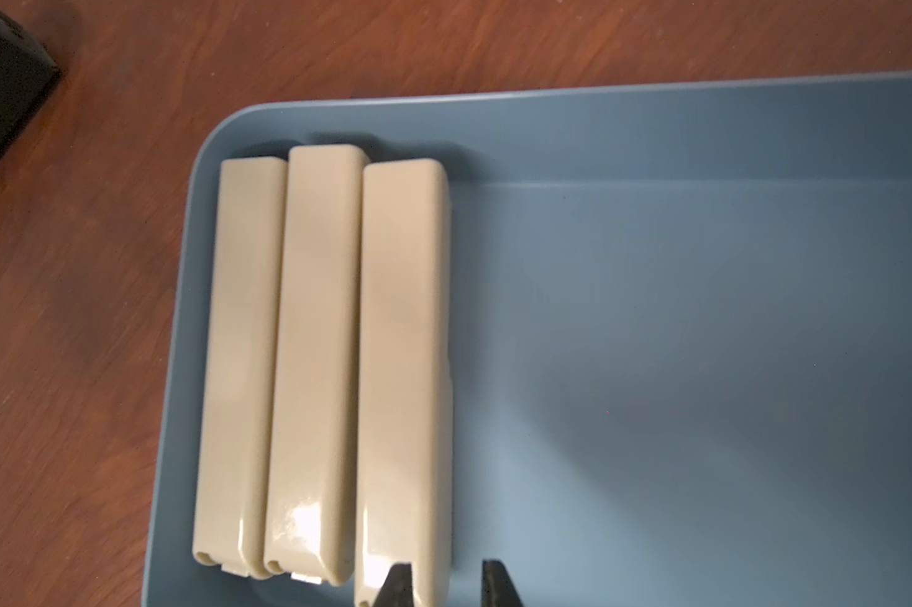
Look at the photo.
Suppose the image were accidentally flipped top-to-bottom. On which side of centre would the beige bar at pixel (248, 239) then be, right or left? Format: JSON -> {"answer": "left"}
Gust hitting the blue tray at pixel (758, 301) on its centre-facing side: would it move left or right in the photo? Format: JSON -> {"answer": "right"}
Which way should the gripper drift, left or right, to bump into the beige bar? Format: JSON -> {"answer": "left"}
